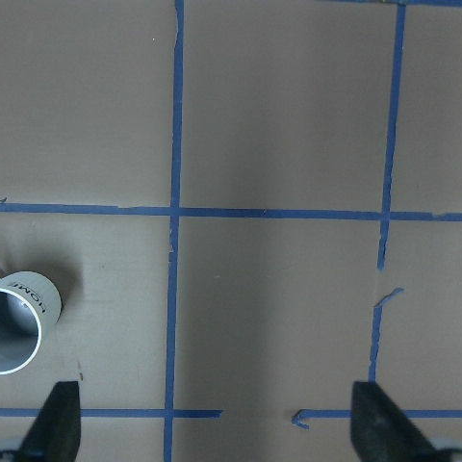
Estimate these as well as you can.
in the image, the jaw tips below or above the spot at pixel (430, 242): Below.
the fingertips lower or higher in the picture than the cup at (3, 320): Lower.
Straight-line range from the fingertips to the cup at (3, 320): 41 cm.
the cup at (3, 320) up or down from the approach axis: Down.
